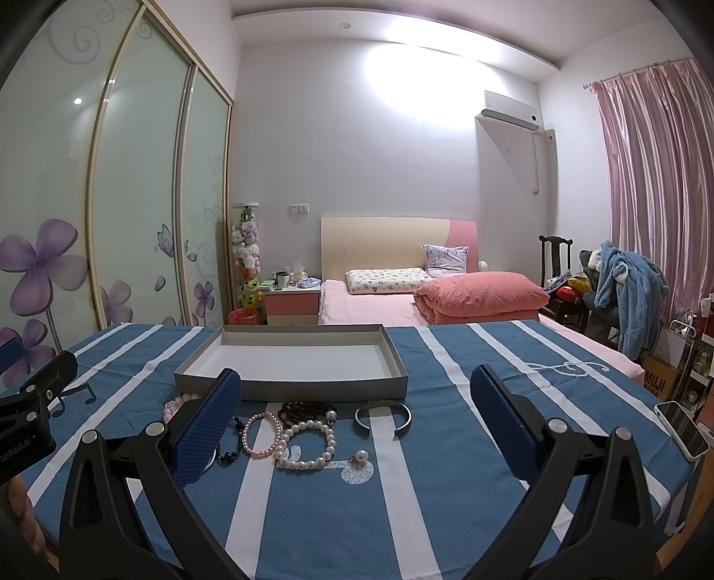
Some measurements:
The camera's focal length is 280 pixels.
I'd like to know the distance between the surface at <242, 83> and the surface at <382, 174>. (in meters) A rough figure will do.
1.7
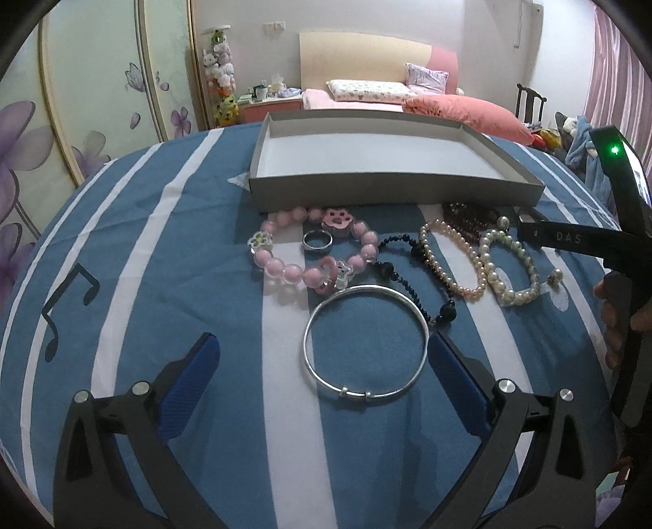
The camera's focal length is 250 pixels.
I'd like to know the distance between the surface at <199, 328> and the surface at <426, 92>. (in meters) A rough figure will do.
2.3
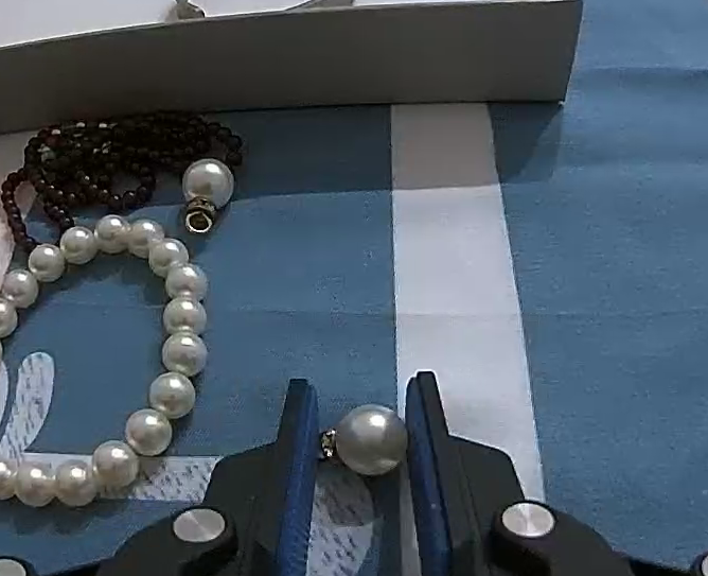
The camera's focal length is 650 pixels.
I'd like to know the distance between the surface at <698, 128> and the surface at <418, 180>. (in meters) A rough figure will do.
0.1
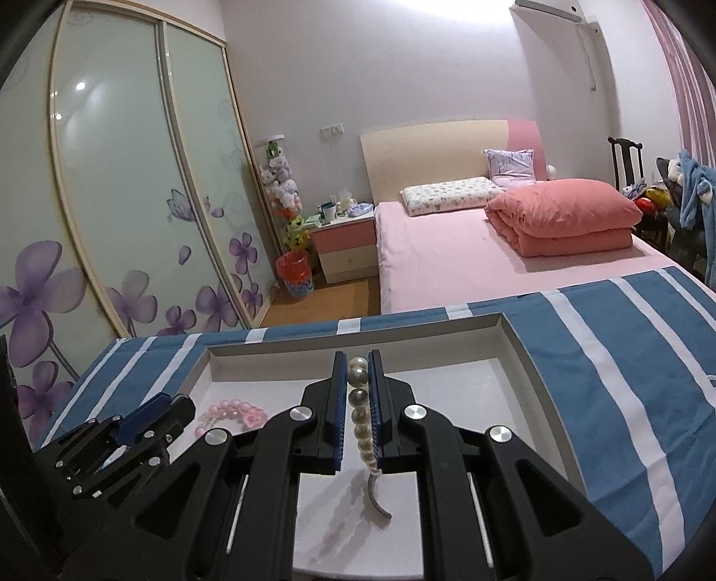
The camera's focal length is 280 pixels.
I'd like to know the distance between the surface at <354, 279> and the surface at <380, 205>. (in meters) A rough figure will do.
0.6
